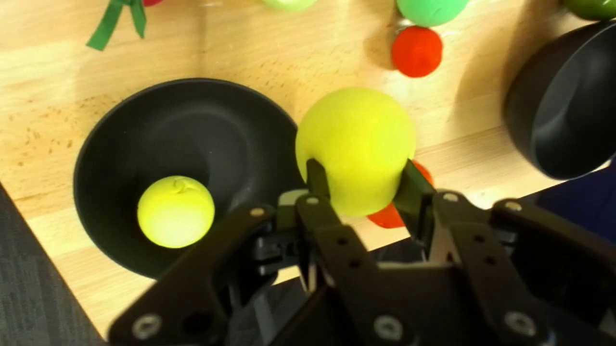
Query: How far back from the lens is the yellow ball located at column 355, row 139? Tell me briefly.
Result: The yellow ball located at column 355, row 139 sits about 15.0 centimeters away.
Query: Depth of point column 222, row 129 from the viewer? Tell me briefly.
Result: Close to 29.3 centimeters.
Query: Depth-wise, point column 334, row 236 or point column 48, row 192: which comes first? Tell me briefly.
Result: Point column 334, row 236 is closest.
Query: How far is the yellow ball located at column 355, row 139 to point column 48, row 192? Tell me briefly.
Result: Somewhere around 26.0 centimeters.
